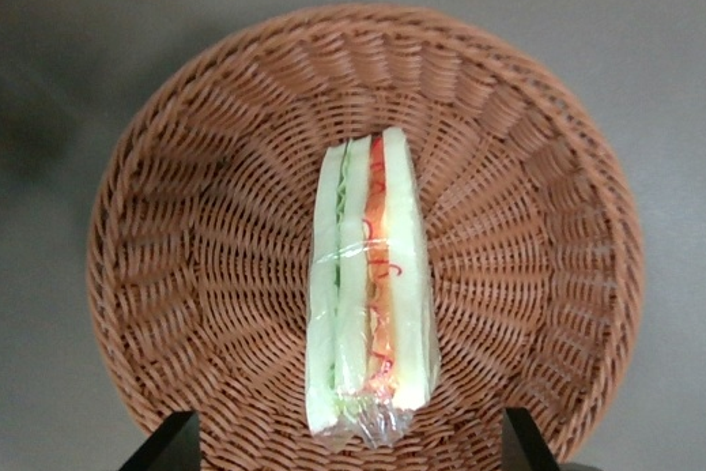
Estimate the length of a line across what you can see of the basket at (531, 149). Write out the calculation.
Physical size: about 28.8 cm
Opposite edges: (89, 266), (642, 266)
Apparent size = 642 - 89 = 553 px
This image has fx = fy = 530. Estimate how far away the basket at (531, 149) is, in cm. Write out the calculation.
Depth = focal length * physical size / apparent size = 530 * 28.8 / 553 = 27.6 cm
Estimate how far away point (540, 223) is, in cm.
31.6
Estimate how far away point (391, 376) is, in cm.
20.7
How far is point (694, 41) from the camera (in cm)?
31.3
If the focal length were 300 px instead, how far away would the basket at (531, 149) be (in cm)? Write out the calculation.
Depth = focal length * physical size / apparent size = 300 * 28.8 / 553 = 15.6 cm
